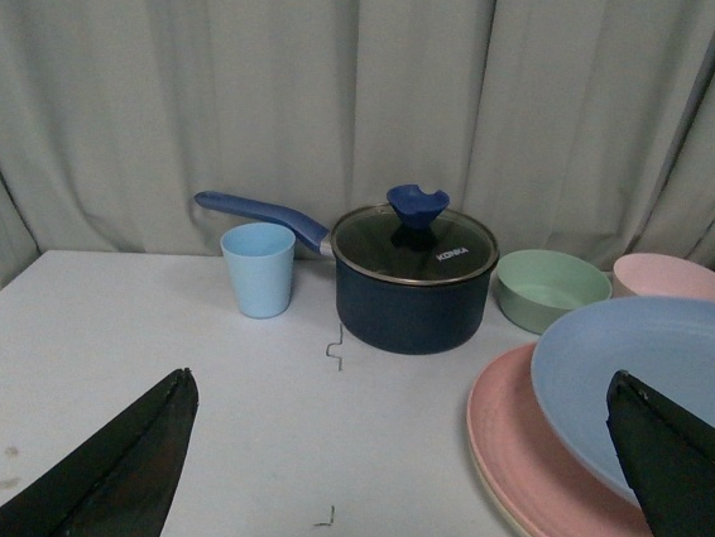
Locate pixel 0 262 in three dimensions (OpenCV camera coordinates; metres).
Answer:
(-0.422, -0.008, 0.581)

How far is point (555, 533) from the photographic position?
1.090 ft

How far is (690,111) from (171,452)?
620 mm

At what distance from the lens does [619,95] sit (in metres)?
0.522

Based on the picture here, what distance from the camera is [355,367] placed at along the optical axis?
48.6 centimetres

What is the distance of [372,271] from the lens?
46.3 centimetres

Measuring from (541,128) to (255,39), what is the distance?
11.87 inches

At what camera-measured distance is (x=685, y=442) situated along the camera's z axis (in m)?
0.080

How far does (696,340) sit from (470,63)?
1.069 ft

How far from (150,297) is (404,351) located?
29.7 cm

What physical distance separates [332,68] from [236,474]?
383 mm

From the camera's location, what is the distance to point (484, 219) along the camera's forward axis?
0.595m

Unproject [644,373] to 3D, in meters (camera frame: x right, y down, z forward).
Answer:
(0.246, 0.090, 0.433)

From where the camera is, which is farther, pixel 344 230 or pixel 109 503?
pixel 344 230

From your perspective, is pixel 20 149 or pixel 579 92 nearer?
pixel 579 92

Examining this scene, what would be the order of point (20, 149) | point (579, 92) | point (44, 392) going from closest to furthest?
1. point (44, 392)
2. point (579, 92)
3. point (20, 149)

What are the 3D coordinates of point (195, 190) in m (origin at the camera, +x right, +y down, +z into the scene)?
(-0.191, -0.092, 0.589)

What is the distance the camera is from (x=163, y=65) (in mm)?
498

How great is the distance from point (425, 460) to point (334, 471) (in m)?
0.071

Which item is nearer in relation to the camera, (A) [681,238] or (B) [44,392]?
(B) [44,392]

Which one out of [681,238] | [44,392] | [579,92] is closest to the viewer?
[44,392]

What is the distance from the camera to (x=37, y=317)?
0.537 m

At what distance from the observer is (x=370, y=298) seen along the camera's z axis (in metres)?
0.478
